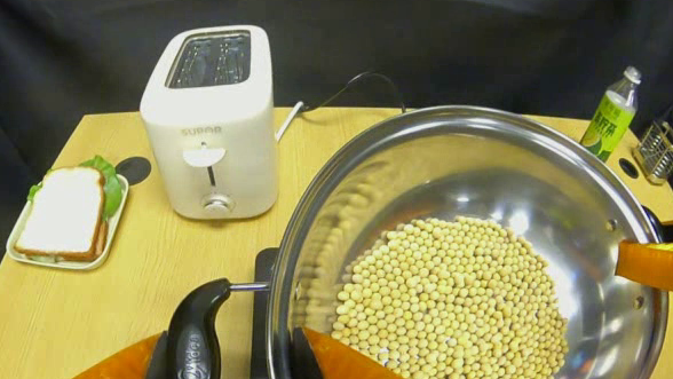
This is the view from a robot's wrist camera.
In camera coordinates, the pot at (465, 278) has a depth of 0.236 meters.
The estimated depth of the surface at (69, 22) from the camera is 0.403 meters.
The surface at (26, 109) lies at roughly 0.488 meters from the camera.
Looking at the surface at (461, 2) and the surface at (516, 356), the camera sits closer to the surface at (516, 356).
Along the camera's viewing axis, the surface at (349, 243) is 0.228 meters out.
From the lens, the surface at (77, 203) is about 0.306 meters away.
